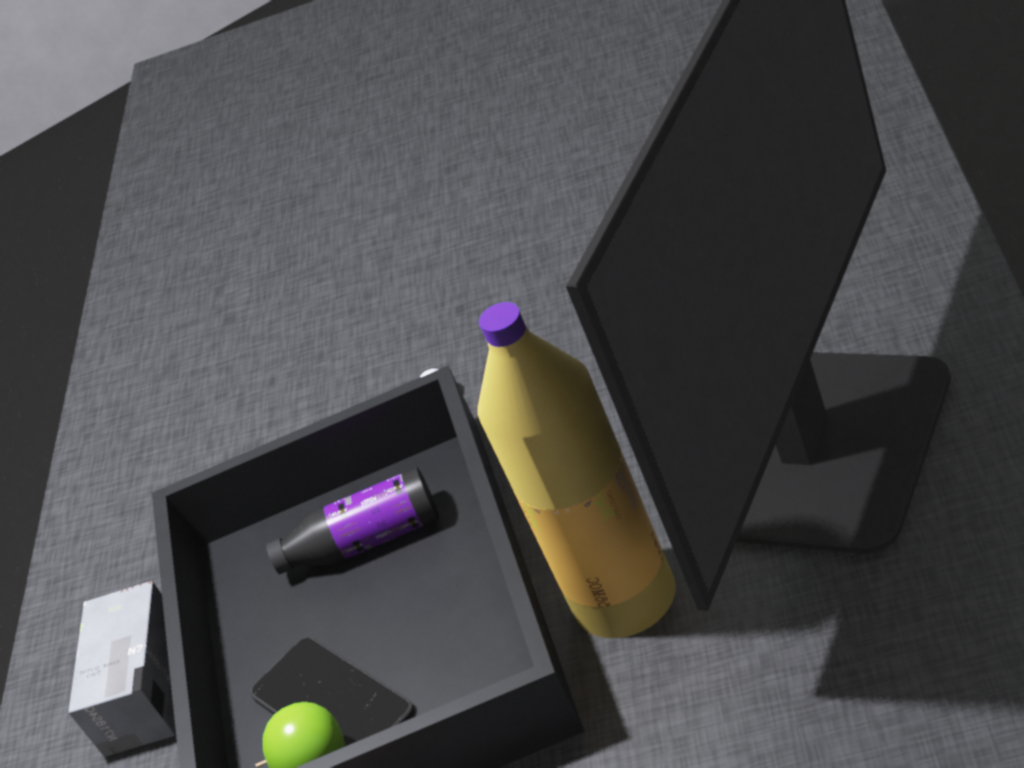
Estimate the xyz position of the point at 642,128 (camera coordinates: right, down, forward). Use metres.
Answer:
(0.144, -0.282, 1.931)

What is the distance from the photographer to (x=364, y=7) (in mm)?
2375

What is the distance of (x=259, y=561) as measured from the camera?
1.611 meters

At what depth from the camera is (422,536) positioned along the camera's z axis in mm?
1563

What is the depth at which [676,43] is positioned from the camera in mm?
2038

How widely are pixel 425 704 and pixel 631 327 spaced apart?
43.5cm

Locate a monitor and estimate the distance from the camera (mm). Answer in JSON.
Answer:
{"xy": [753, 301], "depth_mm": 1310}

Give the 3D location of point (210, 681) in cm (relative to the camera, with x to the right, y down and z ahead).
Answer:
(-25.8, 25.4, 149.4)

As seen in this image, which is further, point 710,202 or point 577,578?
point 577,578

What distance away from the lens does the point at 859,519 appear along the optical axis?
139.7cm

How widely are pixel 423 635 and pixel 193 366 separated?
21.35 inches

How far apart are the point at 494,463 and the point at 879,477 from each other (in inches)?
14.38

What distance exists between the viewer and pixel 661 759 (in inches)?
51.28

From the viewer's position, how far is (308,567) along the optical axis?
1.583 metres

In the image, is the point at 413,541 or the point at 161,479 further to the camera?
the point at 161,479

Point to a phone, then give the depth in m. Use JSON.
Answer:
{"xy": [332, 690], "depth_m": 1.450}

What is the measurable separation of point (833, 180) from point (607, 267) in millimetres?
416

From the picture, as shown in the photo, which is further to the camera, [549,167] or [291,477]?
[549,167]

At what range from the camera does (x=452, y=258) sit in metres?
1.870
